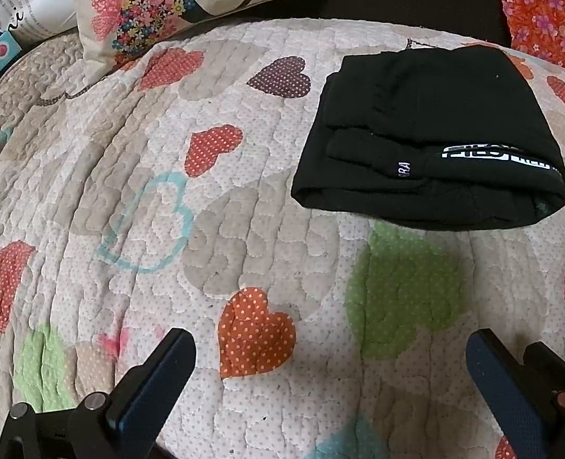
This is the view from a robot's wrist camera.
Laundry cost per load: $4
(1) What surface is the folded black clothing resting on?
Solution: A quilted bedspread with hearts
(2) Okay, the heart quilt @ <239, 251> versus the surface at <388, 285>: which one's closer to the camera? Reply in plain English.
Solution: Depth-wise, of the heart quilt @ <239, 251> and the surface at <388, 285>, the nearer is the surface at <388, 285>.
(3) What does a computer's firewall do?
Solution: It monitors network traffic and blocks connections that aren't allowed.
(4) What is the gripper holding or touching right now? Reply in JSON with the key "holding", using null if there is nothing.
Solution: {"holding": null}
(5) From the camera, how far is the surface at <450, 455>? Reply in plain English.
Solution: As far as I can tell, the surface at <450, 455> is 13.3 cm from the camera.
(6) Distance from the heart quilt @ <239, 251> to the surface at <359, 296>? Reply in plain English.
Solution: distance from the surface at <359, 296> to the heart quilt @ <239, 251> is roughly 9.1 cm
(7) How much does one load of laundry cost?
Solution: $4 per load
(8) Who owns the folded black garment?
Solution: The photo can't show who owns it.
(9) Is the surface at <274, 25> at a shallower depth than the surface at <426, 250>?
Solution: no
